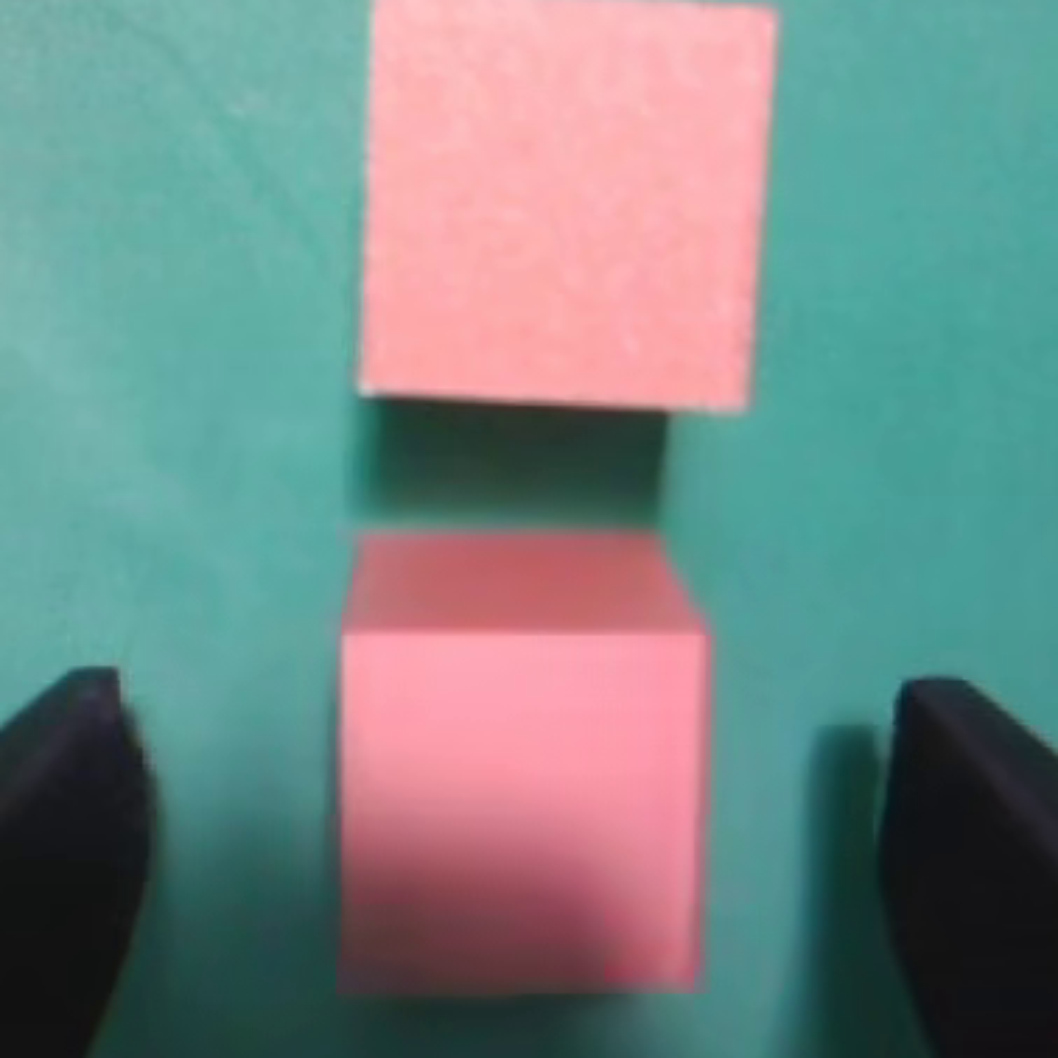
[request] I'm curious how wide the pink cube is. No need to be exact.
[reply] 3 cm
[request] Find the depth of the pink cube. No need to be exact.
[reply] 11 cm
